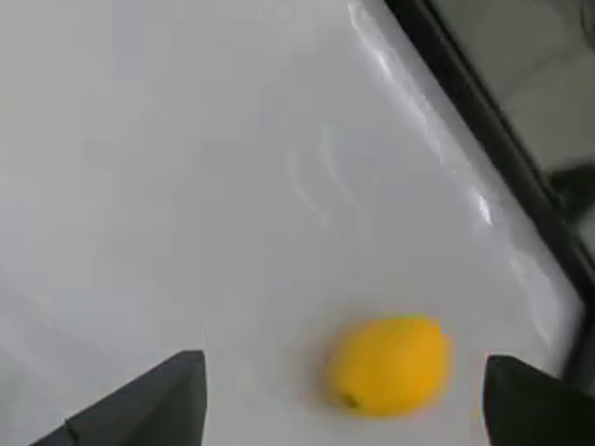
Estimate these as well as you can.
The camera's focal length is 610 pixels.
I'm about to grab the yellow fruit at (388, 370). How wide is it? (in centimeters)
Answer: 6.1 cm
